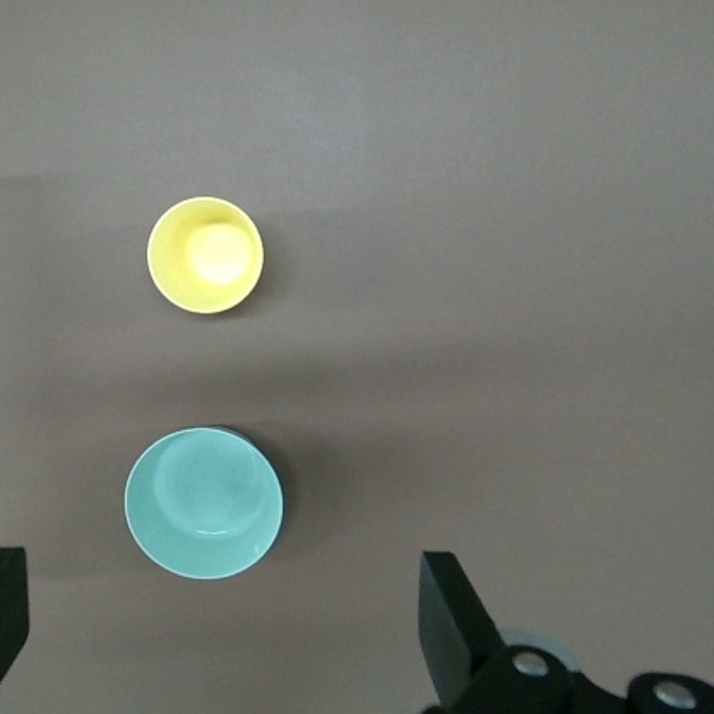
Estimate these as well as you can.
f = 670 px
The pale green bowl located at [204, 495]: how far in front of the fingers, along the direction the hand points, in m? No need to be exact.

0.37 m

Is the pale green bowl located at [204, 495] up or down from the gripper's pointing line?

down

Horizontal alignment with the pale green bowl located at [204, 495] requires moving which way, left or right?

left

